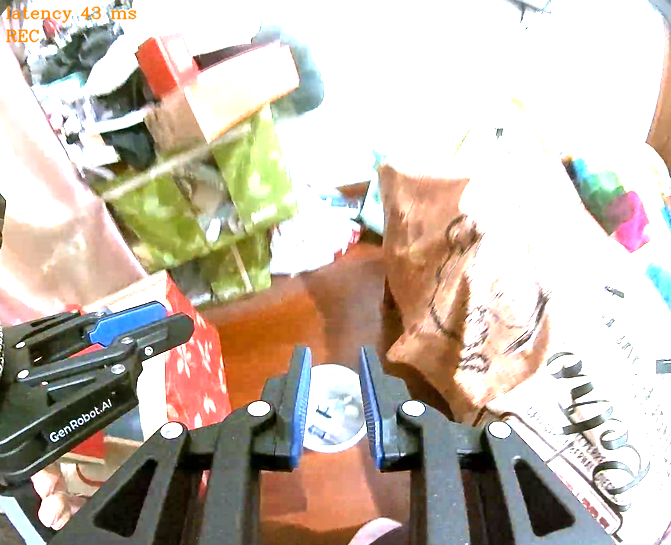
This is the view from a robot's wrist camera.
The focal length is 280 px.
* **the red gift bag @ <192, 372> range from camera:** 0.555 meters
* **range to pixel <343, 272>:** 0.978 meters
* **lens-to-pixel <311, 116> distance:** 0.924 meters
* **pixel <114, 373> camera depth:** 0.080 meters
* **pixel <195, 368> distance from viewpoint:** 0.578 meters
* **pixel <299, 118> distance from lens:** 0.918 meters
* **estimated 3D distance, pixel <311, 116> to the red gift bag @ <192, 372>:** 0.906 meters
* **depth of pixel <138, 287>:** 0.584 meters
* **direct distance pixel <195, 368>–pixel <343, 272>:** 0.577 meters
